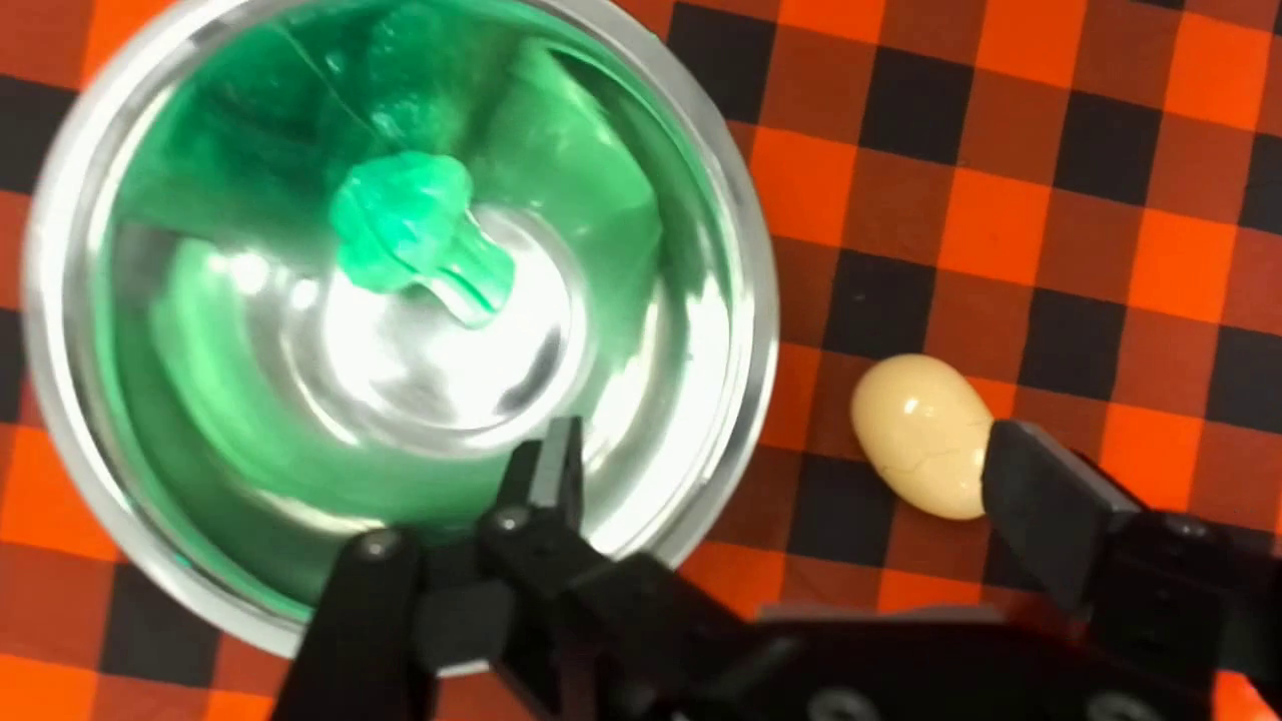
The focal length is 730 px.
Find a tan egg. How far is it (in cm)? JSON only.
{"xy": [918, 412], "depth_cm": 25.6}
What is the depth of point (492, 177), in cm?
26.5
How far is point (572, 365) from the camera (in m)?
0.278
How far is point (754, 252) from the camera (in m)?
0.208
